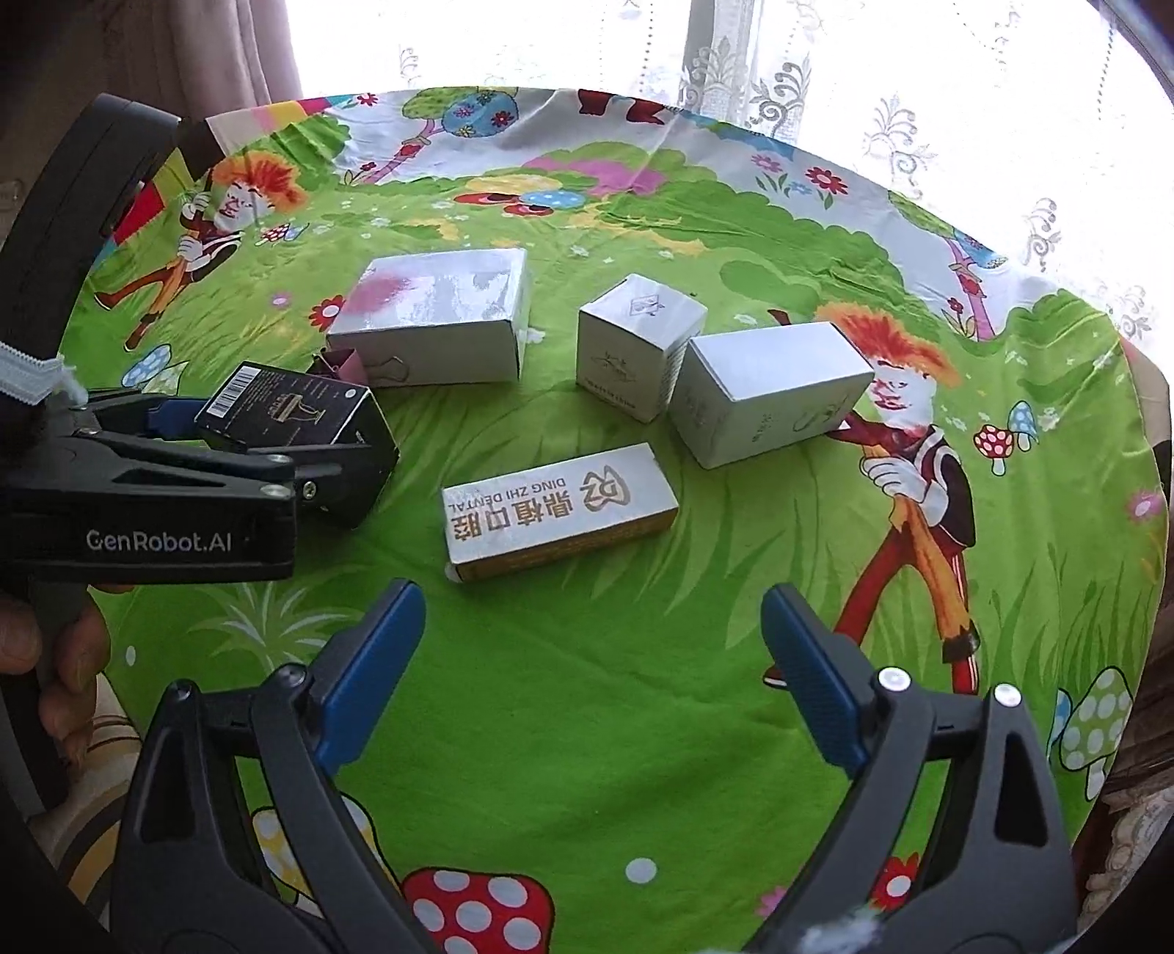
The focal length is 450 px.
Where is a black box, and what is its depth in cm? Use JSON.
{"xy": [323, 422], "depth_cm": 13.2}
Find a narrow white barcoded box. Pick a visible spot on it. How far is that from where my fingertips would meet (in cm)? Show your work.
Where the fingertips would meet: pixel (598, 580), depth ≈ 12.9 cm
Narrow white barcoded box: pixel (637, 329), depth ≈ 16.5 cm
Forward = object depth - fingertip depth = 16.5 - 12.9 = 3.6 cm
Right of the fingertips ≈ 1.5 cm
Down from the fingertips ≈ -8.4 cm
Straight-line distance = √(forward² + right² + down²) = √(3.6² + 1.5² + (-8.4)²) = 9.3 cm
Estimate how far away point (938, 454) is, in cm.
19.5
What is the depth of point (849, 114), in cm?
31.1
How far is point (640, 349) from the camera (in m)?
0.17
